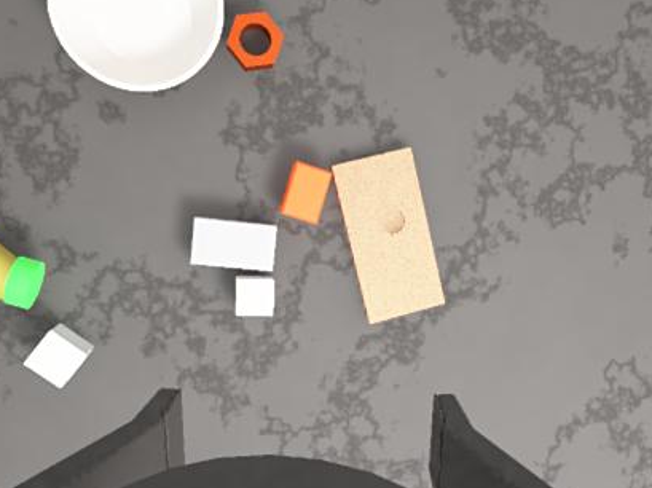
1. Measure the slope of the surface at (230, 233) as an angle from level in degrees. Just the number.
0
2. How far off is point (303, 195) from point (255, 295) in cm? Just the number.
7.4
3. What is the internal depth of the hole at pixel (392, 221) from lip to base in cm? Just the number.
0.4
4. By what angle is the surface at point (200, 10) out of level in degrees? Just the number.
52
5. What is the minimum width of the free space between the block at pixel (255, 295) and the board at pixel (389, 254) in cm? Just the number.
5.9
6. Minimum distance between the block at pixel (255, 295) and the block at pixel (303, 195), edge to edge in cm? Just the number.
4.5
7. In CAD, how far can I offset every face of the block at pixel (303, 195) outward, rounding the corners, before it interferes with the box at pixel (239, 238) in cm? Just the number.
0.9
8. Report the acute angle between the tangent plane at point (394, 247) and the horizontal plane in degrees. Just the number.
0
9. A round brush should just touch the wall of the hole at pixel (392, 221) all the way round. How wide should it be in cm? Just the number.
1.7
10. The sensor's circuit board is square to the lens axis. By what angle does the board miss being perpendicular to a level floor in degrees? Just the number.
81
